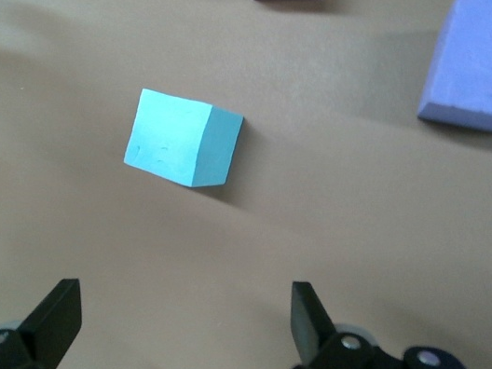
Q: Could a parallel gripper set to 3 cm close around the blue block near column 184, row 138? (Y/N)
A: N
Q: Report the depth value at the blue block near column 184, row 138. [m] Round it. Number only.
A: 0.26
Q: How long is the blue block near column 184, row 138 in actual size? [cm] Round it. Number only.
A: 9
